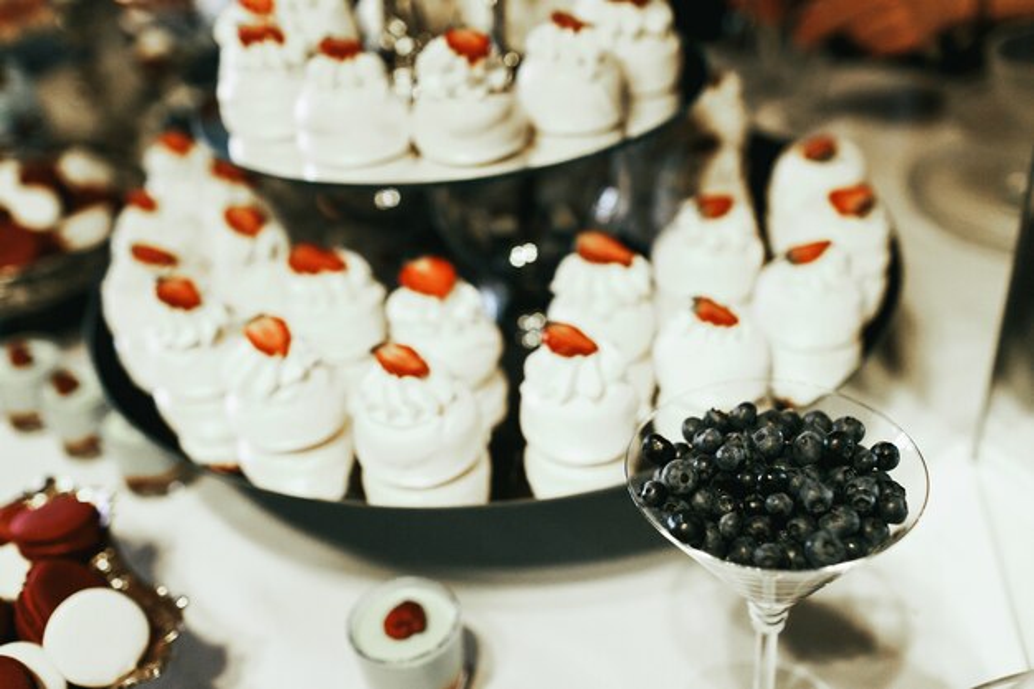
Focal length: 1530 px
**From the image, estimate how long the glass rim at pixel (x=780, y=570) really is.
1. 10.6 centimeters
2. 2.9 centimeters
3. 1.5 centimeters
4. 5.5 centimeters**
1.

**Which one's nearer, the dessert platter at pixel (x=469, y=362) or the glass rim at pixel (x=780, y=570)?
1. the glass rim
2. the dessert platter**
1.

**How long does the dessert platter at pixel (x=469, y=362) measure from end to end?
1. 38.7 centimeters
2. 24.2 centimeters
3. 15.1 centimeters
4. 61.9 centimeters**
1.

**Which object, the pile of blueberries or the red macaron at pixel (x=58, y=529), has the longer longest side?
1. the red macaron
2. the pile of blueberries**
2.

